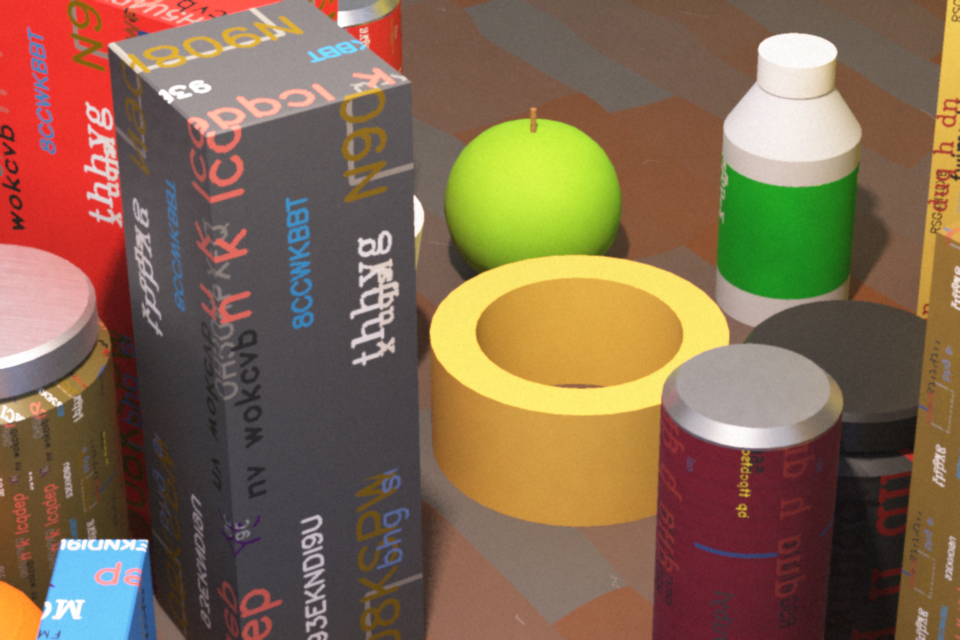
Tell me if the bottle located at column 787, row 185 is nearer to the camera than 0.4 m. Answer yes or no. no
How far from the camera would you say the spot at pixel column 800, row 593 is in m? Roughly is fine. 0.76 m
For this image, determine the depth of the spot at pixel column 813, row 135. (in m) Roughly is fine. 0.99 m
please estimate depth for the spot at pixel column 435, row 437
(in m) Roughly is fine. 0.95 m
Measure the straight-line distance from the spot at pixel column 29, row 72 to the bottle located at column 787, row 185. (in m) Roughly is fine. 0.31 m
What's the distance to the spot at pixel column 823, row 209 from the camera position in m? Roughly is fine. 1.00 m
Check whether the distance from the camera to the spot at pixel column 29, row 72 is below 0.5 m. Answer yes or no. no
